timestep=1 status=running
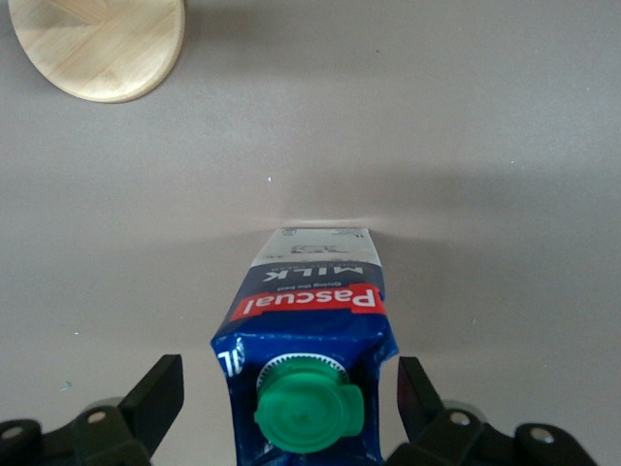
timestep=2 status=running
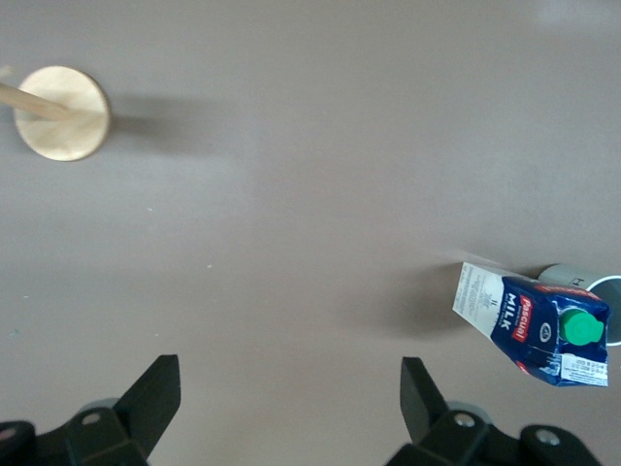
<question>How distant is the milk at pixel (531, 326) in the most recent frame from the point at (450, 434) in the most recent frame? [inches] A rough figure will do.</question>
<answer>12</answer>
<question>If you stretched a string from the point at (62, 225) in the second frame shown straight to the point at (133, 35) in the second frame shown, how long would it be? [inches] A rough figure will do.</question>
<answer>11</answer>
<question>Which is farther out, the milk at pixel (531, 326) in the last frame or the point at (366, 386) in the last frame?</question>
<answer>point at (366, 386) in the last frame</answer>
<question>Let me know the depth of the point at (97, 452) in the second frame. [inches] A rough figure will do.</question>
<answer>3</answer>
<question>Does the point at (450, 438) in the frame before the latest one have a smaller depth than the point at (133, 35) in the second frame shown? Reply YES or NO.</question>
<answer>YES</answer>
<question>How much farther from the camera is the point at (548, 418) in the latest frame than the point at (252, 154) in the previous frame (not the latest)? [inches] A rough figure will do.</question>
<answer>10</answer>
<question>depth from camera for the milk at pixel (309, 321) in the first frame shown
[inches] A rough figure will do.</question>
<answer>5</answer>
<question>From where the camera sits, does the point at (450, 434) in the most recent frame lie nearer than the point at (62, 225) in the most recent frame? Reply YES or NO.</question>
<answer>YES</answer>
